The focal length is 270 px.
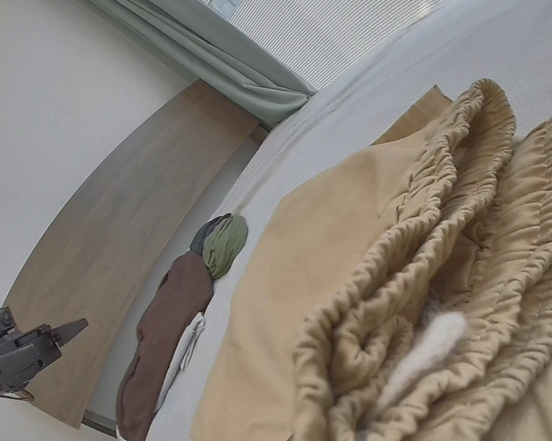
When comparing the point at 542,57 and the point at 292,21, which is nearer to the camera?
the point at 542,57

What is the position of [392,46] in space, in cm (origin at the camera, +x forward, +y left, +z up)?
(63.1, -27.9, 48.3)

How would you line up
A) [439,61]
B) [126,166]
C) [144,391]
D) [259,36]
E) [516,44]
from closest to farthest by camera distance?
[516,44], [439,61], [144,391], [126,166], [259,36]

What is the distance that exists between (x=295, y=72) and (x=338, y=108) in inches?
32.17

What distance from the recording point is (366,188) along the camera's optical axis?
0.167 meters

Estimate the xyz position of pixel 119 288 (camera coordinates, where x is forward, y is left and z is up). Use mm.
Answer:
(875, 541, -208)

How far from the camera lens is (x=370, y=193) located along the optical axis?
0.162 m

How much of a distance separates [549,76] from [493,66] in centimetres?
7.6

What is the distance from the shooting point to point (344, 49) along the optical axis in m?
1.081

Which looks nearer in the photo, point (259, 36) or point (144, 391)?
point (144, 391)

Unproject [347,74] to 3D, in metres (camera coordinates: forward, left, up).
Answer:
(0.862, -0.216, 0.507)

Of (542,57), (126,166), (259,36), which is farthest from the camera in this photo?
(259,36)

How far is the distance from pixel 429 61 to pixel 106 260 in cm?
103.2

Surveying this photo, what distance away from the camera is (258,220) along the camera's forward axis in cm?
47.3

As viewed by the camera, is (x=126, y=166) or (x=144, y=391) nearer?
(x=144, y=391)

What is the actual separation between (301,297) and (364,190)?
81 millimetres

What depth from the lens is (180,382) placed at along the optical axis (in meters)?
0.340

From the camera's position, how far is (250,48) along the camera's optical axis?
113.9 centimetres

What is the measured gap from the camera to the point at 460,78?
206mm

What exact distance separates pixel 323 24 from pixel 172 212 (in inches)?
38.67

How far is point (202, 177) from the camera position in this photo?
3.899 feet

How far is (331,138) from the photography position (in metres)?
0.415

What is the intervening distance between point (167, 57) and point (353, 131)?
1334 mm
